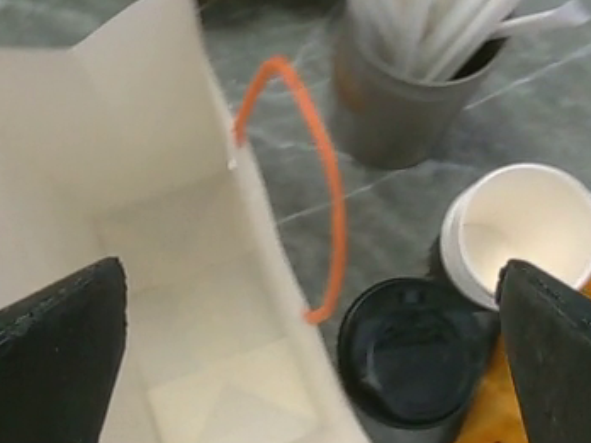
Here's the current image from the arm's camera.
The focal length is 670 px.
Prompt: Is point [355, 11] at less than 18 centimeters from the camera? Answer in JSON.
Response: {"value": false}

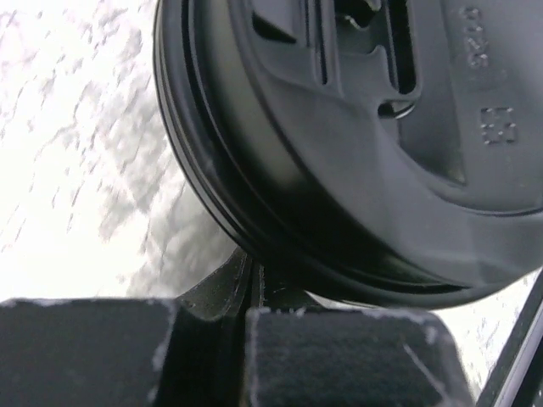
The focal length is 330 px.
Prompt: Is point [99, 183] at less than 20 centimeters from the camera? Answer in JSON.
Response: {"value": true}

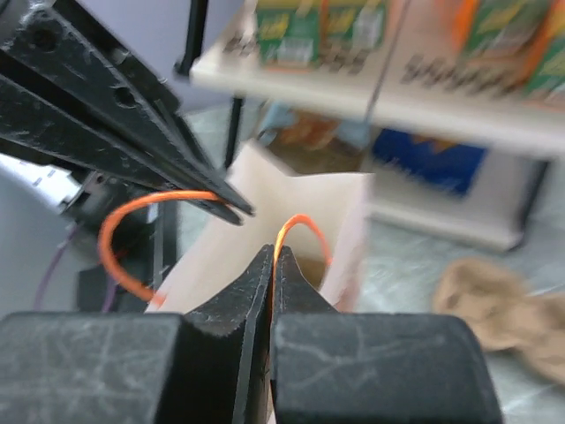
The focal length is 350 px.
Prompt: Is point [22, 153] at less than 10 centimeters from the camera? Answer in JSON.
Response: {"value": false}

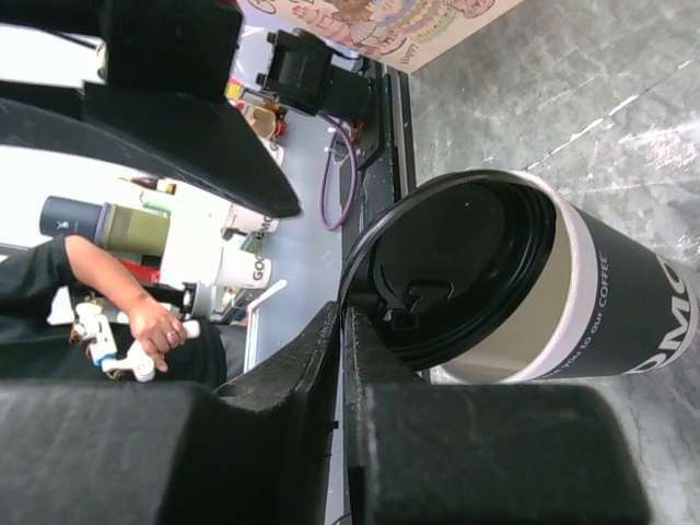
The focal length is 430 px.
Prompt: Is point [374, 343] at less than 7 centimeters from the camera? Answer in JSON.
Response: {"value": false}

